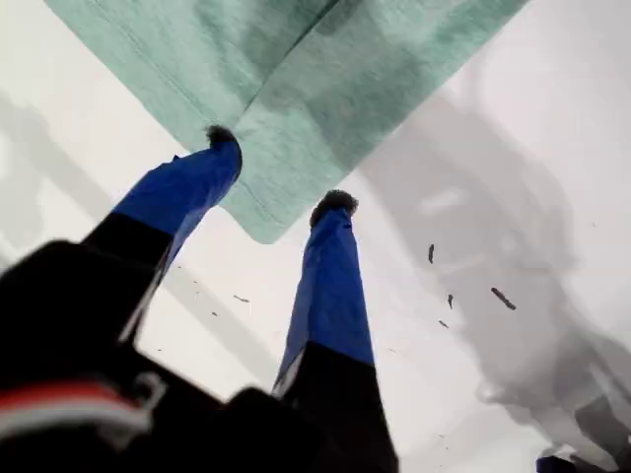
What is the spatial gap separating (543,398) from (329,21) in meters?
0.22

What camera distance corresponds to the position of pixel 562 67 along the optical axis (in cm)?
16.5

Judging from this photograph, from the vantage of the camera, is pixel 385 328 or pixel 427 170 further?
pixel 385 328

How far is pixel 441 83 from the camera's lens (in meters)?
0.18

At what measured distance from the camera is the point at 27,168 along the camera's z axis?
0.30 m

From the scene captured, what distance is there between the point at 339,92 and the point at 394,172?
0.04m

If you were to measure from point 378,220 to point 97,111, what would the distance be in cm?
15.7

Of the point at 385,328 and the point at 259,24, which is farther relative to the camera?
the point at 385,328

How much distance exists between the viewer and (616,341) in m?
0.22

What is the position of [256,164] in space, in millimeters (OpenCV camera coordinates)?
(-26, -35, 231)

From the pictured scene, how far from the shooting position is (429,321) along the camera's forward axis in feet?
0.84

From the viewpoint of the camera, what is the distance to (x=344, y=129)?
20.7 cm

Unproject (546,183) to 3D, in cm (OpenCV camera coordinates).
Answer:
(9.2, -2.1, 19.0)

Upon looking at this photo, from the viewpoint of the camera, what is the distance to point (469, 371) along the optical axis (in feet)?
0.87

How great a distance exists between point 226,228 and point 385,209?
0.310ft

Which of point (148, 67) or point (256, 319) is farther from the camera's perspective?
point (256, 319)

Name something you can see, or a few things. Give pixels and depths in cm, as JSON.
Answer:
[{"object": "t-shirt", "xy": [296, 89], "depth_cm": 20.2}]

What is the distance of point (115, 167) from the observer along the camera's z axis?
27.3cm
